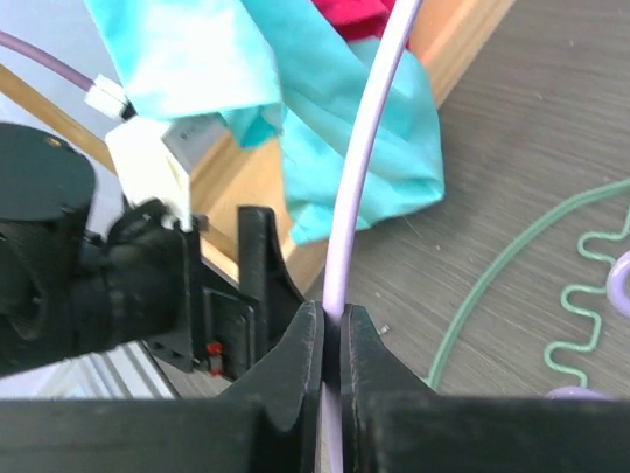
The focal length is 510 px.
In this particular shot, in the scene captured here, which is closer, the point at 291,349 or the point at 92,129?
the point at 291,349

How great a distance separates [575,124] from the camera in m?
0.461

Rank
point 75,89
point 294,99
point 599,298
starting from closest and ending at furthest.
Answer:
1. point 294,99
2. point 599,298
3. point 75,89

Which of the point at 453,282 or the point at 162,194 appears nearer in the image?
the point at 162,194

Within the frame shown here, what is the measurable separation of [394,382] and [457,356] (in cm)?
35.3

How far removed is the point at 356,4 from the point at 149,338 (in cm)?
24.7

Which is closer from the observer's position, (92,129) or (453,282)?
(453,282)

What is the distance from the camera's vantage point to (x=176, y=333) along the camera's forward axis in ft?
0.938

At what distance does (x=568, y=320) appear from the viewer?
380 millimetres

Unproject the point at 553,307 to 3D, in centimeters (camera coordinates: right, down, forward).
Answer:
(19.1, 5.7, 39.1)

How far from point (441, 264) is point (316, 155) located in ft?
0.511

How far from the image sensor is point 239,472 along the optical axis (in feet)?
0.112

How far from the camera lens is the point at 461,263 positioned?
45.4 centimetres

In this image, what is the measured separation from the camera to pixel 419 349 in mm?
434

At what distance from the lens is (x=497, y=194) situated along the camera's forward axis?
470mm

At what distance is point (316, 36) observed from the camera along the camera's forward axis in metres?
0.319

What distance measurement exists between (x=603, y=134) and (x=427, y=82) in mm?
168

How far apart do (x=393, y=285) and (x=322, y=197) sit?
10.8cm

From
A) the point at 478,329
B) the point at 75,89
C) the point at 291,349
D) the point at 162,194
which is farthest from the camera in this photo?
the point at 75,89

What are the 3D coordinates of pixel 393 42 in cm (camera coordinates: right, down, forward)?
(1.9, -4.6, 12.2)

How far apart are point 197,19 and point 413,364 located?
32.0cm

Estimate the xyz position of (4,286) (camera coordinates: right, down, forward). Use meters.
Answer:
(-0.119, 0.019, 0.198)

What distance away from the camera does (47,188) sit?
189 mm
